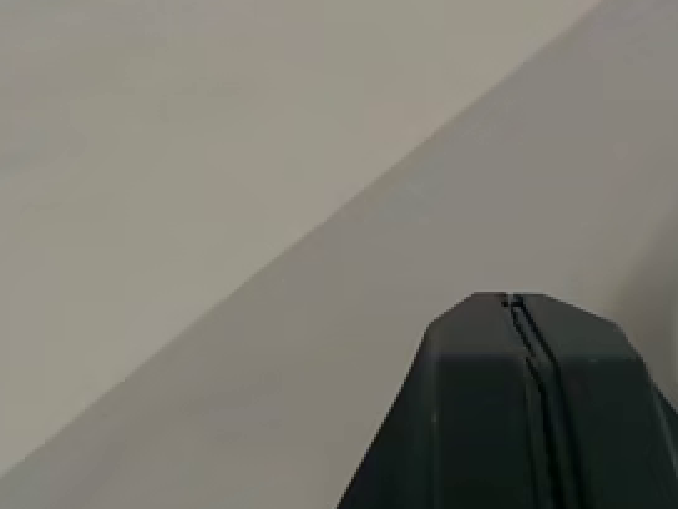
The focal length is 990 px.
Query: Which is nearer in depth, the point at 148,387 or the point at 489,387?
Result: Between the point at 148,387 and the point at 489,387, the one more in the foreground is the point at 489,387.
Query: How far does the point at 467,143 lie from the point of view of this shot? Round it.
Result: Measured from the camera, the point at 467,143 is 0.30 meters away.
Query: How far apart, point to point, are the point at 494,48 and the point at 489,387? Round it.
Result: The vector from the point at 494,48 to the point at 489,387 has a length of 0.30 meters.
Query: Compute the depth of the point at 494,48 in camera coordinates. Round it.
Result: From the viewpoint of this photo, the point at 494,48 is 0.36 meters away.
